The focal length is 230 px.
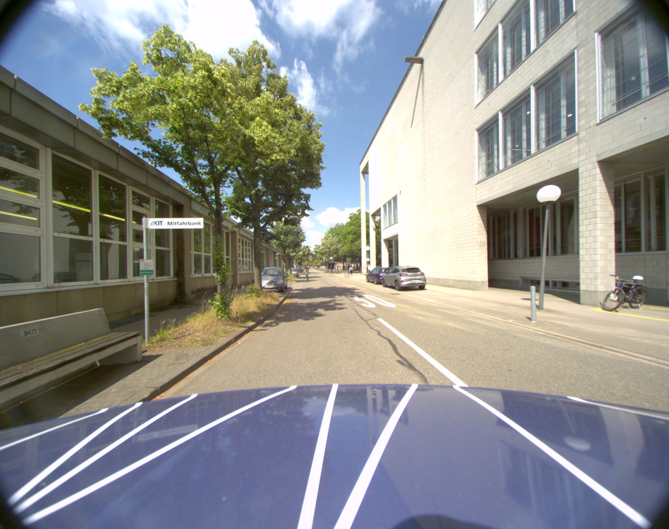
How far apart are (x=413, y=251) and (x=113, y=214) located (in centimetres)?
1940

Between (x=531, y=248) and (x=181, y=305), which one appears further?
(x=531, y=248)

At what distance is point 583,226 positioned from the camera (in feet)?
25.9

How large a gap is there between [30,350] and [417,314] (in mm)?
8493

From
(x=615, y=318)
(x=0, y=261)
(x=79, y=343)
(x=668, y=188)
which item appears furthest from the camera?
(x=0, y=261)

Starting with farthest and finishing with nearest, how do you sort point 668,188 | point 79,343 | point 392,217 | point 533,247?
point 392,217, point 533,247, point 668,188, point 79,343

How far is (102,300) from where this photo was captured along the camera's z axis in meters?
6.43

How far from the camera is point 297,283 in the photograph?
81.2ft

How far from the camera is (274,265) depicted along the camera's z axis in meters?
40.3

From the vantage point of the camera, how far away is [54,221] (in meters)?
9.27

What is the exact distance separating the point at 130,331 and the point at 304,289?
38.9ft

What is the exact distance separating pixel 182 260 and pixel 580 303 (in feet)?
49.4

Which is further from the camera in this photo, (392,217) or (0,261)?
(392,217)

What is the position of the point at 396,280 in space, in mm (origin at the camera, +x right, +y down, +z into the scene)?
(3779, 858, 14665)

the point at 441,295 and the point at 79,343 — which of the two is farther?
the point at 441,295

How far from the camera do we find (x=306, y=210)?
424 inches

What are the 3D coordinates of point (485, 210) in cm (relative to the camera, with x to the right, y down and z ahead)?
(825, -312, 1296)

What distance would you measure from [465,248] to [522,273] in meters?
3.21

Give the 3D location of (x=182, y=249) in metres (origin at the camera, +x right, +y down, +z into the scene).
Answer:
(-6.50, -0.73, 9.93)

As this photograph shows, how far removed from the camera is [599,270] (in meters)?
7.61

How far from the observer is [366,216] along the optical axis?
48694 mm

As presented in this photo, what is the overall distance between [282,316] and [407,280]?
8.53m

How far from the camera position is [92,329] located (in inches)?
139
